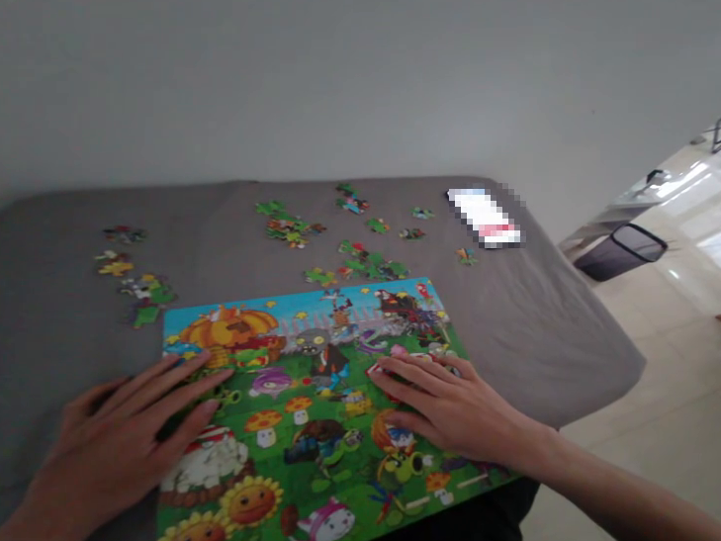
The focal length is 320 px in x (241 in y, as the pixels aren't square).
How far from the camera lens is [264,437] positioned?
288 millimetres

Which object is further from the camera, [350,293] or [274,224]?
[274,224]

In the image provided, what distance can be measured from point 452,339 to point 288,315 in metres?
0.19

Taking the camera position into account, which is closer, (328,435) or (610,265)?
(328,435)

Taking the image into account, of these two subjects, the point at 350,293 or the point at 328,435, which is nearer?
the point at 328,435

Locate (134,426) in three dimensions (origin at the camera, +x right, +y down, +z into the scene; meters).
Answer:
(-0.163, 0.155, 0.262)

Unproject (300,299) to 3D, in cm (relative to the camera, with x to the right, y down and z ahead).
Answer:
(-6.6, 4.5, 38.5)

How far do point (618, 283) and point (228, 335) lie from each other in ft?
5.18

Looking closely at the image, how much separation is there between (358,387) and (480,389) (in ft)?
0.40

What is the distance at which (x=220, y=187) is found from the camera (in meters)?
0.49

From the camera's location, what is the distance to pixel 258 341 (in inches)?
13.68

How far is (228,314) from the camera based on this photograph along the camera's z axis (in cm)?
36.5

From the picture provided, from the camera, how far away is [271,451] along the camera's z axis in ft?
0.92

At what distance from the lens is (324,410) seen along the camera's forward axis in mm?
304

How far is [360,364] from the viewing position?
33.8 cm

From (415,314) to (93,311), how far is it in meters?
0.32

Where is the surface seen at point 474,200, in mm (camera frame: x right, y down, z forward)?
(197, -159, 522)

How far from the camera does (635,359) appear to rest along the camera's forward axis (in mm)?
352

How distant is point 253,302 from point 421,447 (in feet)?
0.86

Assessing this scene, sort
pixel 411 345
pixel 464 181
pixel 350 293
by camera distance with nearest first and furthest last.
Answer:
1. pixel 411 345
2. pixel 350 293
3. pixel 464 181

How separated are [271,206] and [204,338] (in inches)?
9.66

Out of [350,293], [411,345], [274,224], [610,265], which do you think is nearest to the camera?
[411,345]

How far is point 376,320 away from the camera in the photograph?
372 mm
